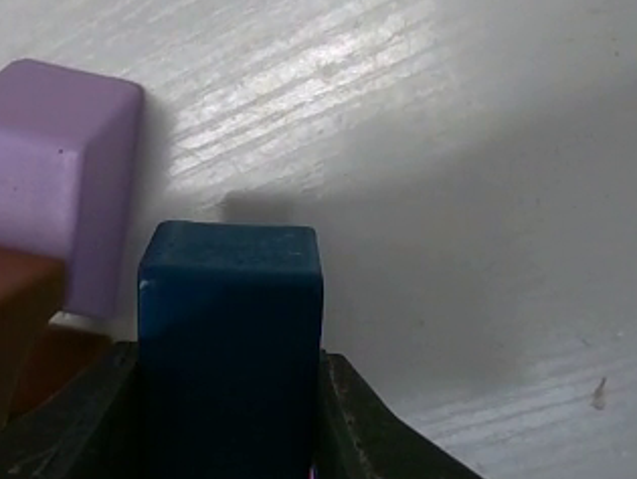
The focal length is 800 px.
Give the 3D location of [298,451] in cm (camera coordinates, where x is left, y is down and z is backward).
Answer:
(0.3, 3.5, -13.1)

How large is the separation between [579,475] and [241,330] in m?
0.09

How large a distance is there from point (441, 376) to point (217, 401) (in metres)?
0.06

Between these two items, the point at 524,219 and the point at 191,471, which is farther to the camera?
the point at 524,219

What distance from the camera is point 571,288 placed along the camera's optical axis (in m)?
0.16

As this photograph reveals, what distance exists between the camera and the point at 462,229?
158mm

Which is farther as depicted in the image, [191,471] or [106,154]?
[106,154]

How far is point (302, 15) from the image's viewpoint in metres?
0.15

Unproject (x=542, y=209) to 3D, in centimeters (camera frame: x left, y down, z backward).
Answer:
(-4.2, -0.6, -15.4)

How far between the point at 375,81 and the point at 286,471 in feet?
0.24

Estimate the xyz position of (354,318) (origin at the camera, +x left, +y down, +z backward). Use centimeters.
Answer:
(-0.7, 1.7, -16.7)

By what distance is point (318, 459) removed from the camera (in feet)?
0.41

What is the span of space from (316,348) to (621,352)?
2.65 inches

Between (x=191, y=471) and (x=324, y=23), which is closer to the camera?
(x=191, y=471)

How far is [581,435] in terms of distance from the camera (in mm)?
164

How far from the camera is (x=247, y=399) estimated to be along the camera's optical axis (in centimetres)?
12.8

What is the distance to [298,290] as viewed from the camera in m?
0.12

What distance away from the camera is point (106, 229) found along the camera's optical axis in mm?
161

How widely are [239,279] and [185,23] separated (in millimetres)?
62

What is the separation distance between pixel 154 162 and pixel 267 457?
69mm

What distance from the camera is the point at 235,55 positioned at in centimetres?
15.8
